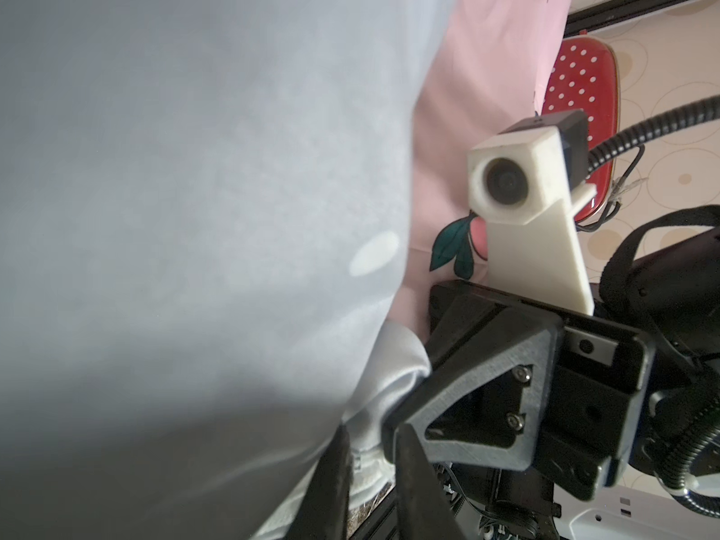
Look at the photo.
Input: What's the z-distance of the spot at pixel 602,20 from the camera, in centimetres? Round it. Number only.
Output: 63
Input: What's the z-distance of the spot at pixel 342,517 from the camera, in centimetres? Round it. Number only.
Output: 7
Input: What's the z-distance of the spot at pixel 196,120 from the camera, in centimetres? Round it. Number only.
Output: 4
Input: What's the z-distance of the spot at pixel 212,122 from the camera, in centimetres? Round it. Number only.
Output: 4
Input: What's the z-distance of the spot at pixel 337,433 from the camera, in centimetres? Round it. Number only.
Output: 9
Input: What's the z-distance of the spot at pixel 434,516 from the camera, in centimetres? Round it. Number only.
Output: 6
